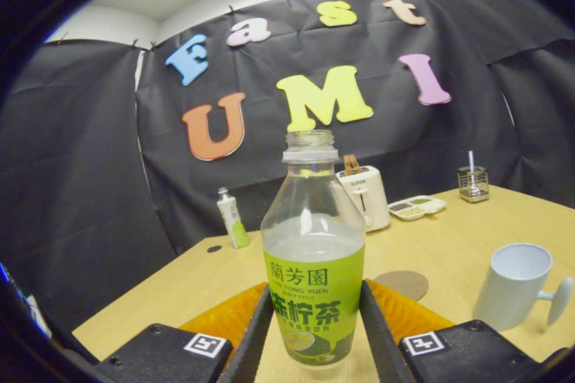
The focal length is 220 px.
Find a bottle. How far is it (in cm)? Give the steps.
Pixel: (312, 222)
Edge pixels: (263, 253), (364, 242)
Span in pixels = sqrt((364 - 263)^2 + (253 - 242)^2) = 102 px
True span ≈ 5.6 cm
Distance = focal length * true span / span in pixels = 220 * 5.6 / 102 = 12.1 cm
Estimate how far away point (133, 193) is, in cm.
73.9
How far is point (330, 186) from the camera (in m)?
0.122
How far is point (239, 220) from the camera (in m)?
0.651
